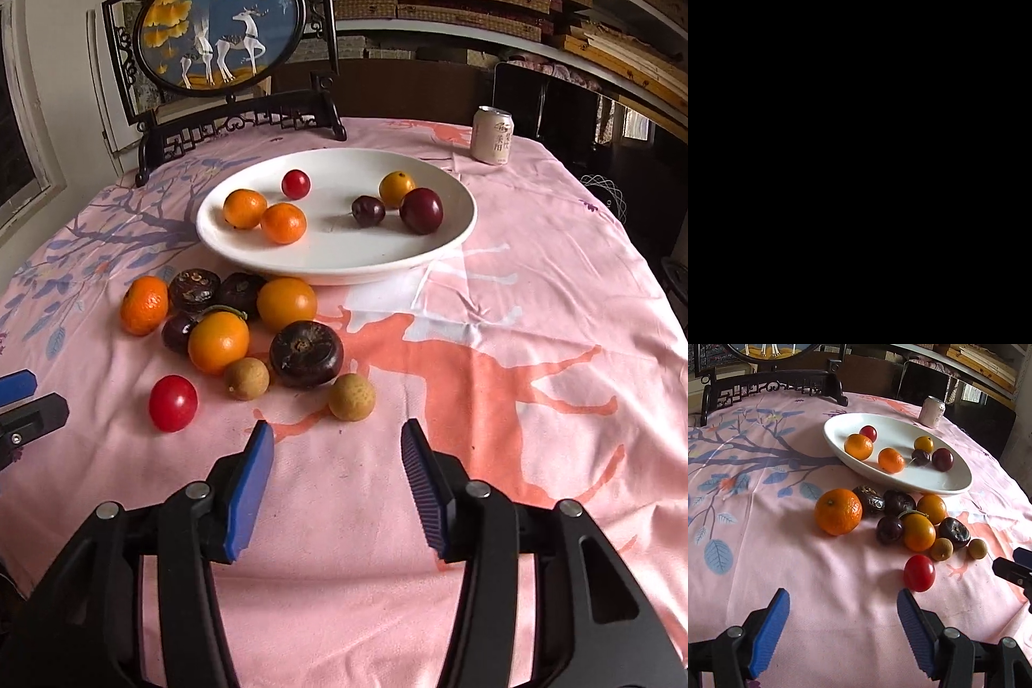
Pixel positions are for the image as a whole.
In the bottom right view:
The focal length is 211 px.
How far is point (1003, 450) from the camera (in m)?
1.171
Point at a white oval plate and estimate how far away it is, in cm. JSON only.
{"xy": [941, 484], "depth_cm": 29.4}
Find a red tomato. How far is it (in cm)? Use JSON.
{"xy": [918, 573], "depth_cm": 16.8}
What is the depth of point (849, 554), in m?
0.193
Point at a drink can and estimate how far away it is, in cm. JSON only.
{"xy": [933, 411], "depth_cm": 46.8}
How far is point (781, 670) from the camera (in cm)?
11.9
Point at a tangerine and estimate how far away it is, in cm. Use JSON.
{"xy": [838, 511], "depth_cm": 18.5}
